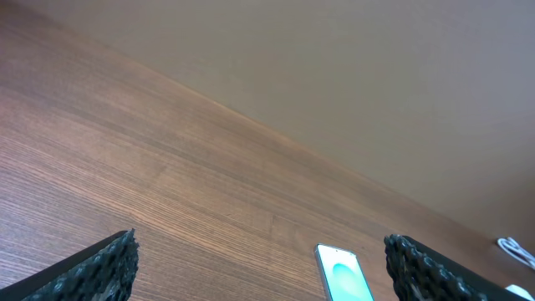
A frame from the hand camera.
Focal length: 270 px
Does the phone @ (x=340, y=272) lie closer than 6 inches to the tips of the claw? no
